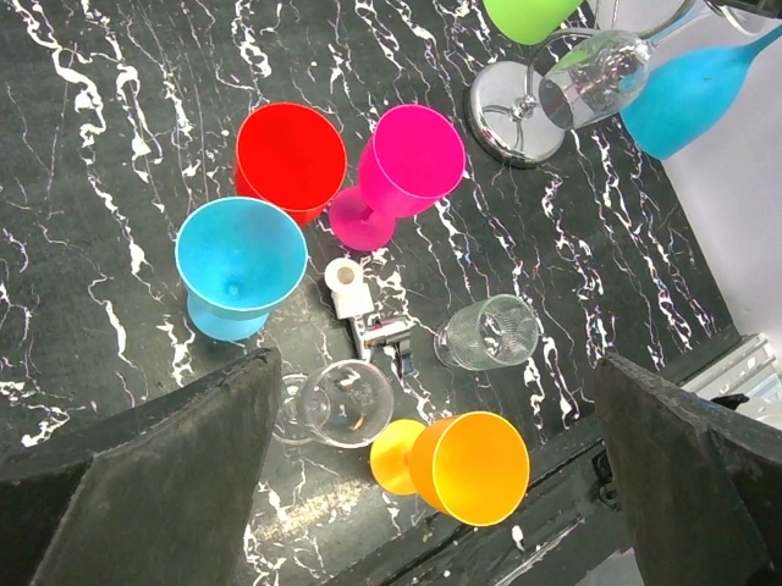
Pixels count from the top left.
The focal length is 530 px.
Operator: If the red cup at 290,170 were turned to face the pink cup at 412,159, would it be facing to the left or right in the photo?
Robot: right
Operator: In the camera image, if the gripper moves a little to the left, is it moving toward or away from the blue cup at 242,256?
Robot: toward
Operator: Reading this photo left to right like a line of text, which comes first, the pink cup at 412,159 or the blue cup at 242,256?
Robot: the blue cup
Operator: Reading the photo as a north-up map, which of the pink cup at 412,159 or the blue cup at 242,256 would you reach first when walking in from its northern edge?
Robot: the pink cup
